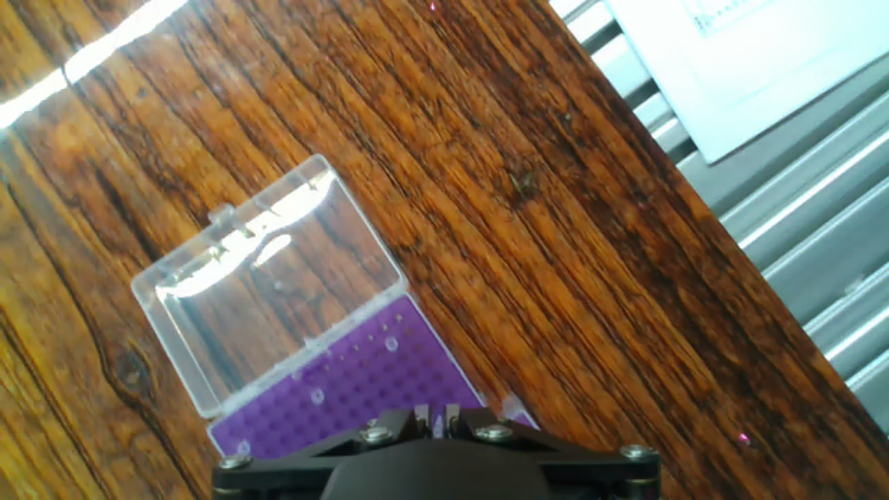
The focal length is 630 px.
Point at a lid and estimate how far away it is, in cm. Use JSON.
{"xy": [271, 300], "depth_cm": 35.9}
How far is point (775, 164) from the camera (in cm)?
36.1
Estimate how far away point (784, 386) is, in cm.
35.6
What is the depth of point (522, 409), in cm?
35.8
